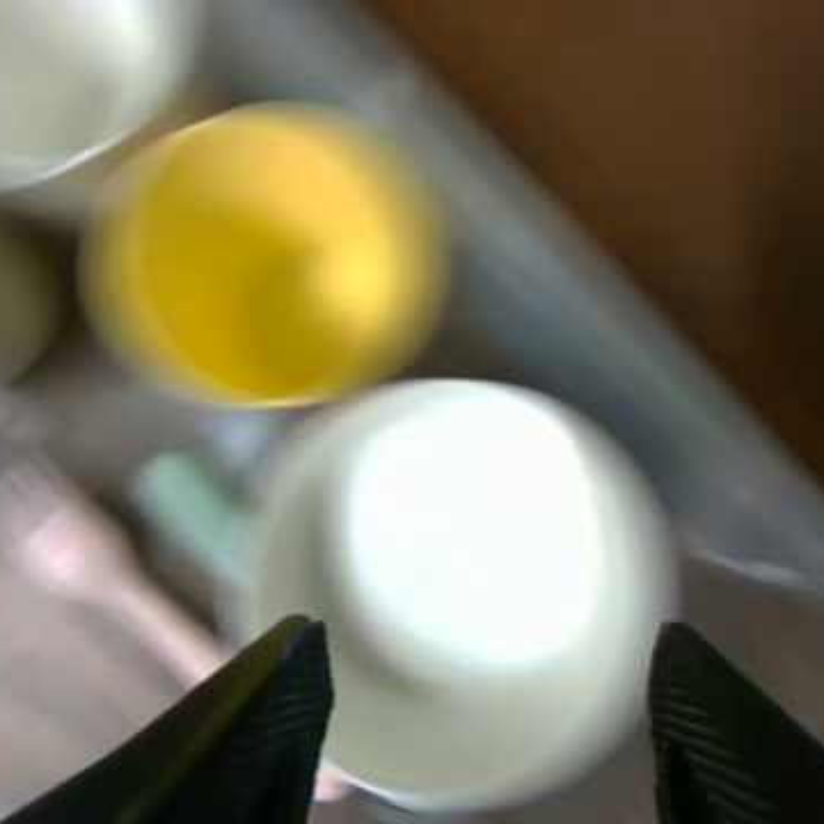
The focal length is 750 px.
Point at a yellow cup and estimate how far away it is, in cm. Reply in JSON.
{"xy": [266, 275], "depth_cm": 23.7}
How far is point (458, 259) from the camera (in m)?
0.279
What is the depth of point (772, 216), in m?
0.296
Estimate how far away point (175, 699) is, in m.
0.259
